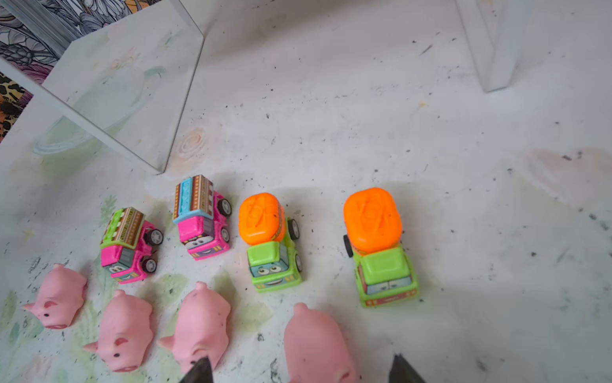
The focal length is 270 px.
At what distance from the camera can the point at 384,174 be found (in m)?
0.174

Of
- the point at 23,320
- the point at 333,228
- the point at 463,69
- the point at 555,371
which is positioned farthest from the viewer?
the point at 23,320

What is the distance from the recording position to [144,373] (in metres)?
0.170

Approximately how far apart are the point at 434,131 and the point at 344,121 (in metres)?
0.064

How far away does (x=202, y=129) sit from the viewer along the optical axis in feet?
0.900

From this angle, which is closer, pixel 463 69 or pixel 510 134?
pixel 510 134

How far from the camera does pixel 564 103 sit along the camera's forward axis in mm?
155

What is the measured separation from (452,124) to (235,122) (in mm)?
182

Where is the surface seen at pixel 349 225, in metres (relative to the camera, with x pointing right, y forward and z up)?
(0.021, 0.128, -0.016)

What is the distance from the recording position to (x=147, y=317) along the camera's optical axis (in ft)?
0.599

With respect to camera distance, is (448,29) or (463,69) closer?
(463,69)

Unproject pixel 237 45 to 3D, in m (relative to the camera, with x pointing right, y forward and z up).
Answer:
(-0.080, 0.326, 0.157)

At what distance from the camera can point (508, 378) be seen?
10.6cm

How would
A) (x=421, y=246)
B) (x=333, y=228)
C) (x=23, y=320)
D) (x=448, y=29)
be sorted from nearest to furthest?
(x=421, y=246), (x=333, y=228), (x=448, y=29), (x=23, y=320)

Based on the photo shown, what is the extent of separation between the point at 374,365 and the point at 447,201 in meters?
0.092

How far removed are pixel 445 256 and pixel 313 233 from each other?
0.252 feet

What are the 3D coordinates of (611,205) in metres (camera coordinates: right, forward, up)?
(0.140, 0.124, -0.006)

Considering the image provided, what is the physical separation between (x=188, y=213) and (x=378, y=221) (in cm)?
12.5

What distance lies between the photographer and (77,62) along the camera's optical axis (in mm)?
545

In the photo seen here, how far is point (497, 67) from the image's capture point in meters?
0.160

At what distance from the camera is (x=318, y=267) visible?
161mm

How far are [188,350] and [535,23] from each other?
28.5 centimetres

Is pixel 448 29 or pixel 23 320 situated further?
pixel 23 320
